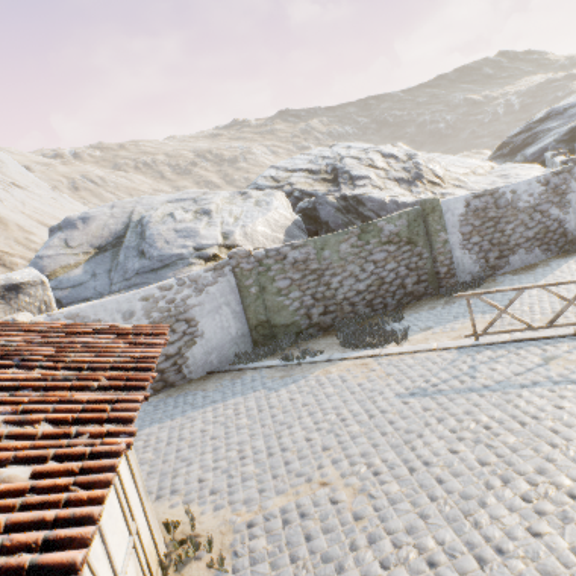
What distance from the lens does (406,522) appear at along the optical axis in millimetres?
6598

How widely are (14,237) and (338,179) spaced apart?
25.0 metres

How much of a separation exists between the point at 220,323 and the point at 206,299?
0.84 meters

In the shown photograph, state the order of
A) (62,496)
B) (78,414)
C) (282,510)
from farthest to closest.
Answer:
1. (282,510)
2. (78,414)
3. (62,496)

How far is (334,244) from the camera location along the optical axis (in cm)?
1513

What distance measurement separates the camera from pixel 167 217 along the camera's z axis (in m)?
18.3

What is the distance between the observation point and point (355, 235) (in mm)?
15183

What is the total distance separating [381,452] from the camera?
829 centimetres

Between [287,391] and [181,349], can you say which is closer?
[287,391]

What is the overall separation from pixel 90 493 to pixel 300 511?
5.04 m

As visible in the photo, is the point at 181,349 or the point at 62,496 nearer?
the point at 62,496

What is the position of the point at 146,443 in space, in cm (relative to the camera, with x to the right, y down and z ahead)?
(-301, 333, 1149)

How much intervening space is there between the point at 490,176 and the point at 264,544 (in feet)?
75.8

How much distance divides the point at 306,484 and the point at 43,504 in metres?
5.67

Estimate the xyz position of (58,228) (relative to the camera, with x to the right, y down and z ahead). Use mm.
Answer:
(-8692, -2412, 19668)

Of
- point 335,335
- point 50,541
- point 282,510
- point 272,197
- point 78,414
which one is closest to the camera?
point 50,541

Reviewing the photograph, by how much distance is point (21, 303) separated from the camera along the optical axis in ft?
46.7

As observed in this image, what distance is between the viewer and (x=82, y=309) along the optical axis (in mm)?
13471

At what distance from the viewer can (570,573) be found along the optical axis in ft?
16.8

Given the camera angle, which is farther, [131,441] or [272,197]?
[272,197]

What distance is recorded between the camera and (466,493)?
22.1 feet

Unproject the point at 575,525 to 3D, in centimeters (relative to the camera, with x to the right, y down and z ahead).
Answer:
(338, 276, 563)

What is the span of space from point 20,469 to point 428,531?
194 inches
